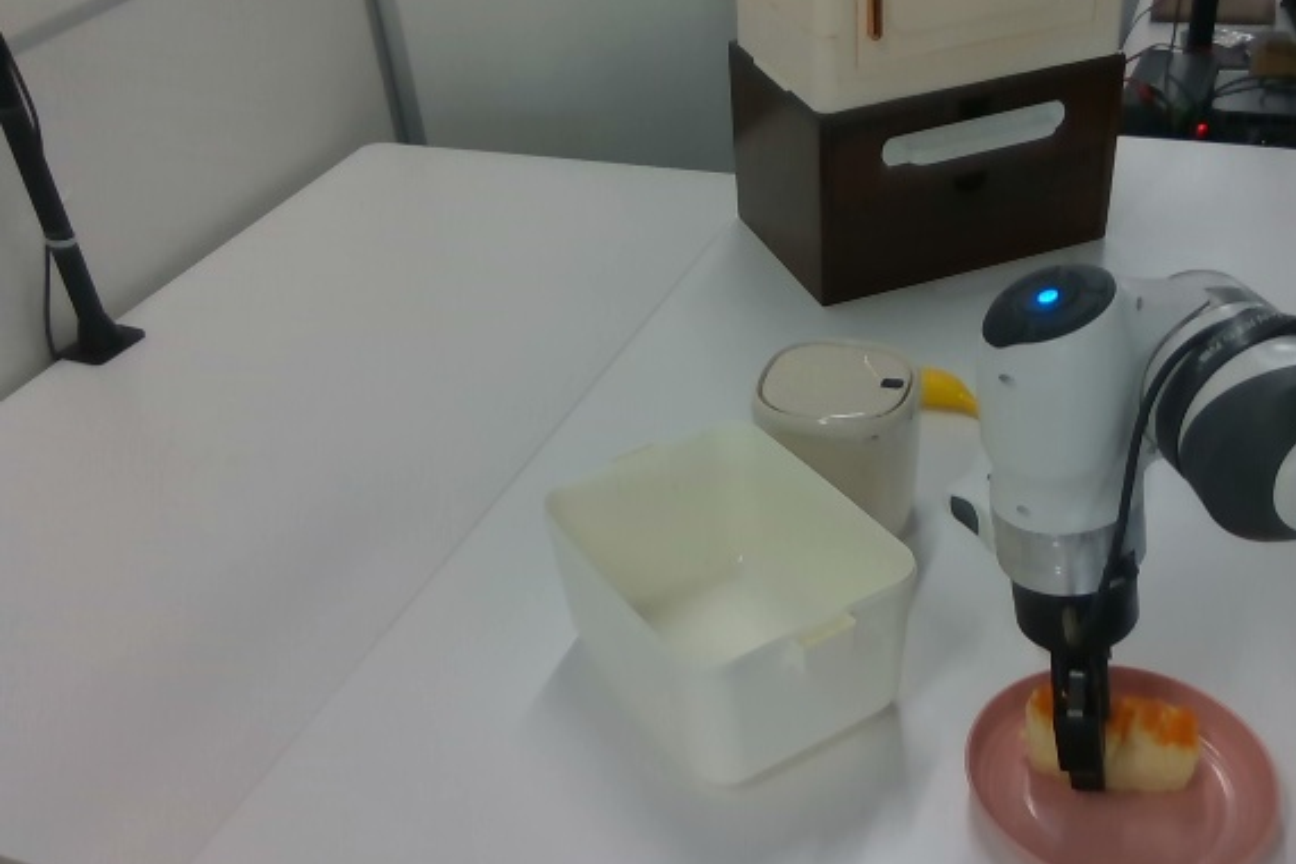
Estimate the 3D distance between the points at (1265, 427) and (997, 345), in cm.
13.9
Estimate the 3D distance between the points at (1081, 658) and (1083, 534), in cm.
10.3
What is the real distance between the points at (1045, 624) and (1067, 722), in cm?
6.0
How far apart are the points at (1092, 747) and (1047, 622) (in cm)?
8.4
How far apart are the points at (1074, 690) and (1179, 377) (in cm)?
21.7
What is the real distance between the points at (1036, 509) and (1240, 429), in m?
0.129
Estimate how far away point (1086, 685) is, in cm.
84.5
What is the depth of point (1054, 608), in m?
0.819
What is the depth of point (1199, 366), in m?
0.717
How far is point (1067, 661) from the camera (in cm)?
84.1
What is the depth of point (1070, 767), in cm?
86.2
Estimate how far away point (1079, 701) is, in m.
0.836
